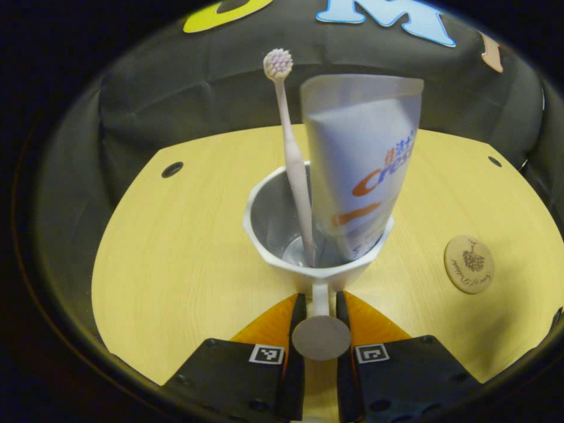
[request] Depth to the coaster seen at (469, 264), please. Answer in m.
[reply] 0.140 meters or so.
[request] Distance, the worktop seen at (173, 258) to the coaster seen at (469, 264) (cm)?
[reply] Looks like 38.9 centimeters.
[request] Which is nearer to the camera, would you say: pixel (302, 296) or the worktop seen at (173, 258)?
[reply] It looks like pixel (302, 296) is nearer.
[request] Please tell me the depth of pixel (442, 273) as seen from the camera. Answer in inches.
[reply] It's roughly 5.8 inches from the lens.
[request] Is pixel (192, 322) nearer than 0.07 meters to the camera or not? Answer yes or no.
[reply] no
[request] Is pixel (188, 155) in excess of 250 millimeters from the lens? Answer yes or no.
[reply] yes
